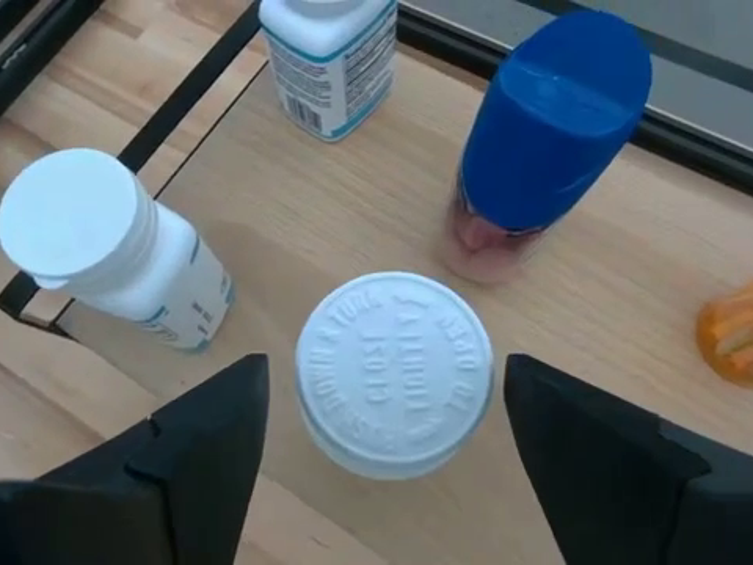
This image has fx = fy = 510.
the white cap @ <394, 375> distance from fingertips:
0.3 cm
